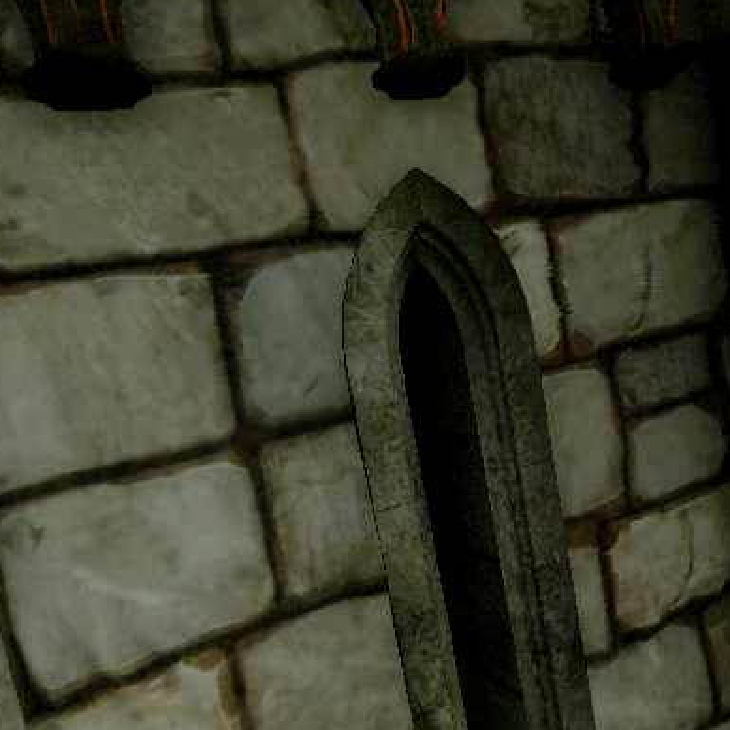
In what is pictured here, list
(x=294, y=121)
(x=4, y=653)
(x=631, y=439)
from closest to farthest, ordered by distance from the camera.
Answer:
(x=4, y=653) < (x=294, y=121) < (x=631, y=439)

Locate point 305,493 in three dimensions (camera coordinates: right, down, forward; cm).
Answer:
(-10, 22, 98)

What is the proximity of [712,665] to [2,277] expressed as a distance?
1.61 metres

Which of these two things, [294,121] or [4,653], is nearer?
[4,653]

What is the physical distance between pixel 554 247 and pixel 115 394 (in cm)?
84

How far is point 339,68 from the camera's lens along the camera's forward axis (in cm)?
103

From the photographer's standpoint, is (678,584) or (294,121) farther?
(678,584)

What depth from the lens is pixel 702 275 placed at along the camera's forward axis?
1.36 metres

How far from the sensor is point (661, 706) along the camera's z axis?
50.6 inches

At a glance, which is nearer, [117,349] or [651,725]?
[117,349]

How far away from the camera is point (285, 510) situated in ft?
3.16

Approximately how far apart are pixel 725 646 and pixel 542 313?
35.9 inches

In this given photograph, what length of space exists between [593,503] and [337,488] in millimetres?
569

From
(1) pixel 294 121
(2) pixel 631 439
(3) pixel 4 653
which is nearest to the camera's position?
(3) pixel 4 653

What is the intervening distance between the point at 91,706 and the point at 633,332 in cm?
120

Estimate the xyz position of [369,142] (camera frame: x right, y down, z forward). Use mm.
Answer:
(6, -374, 1050)

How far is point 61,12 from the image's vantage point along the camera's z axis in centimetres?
81

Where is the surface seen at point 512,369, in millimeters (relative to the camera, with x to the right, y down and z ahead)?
(276, 13, 1142)

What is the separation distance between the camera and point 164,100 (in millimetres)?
914

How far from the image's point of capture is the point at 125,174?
890 mm

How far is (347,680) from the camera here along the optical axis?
1.00m

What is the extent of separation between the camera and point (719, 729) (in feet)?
4.45

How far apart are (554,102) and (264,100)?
1.90 ft
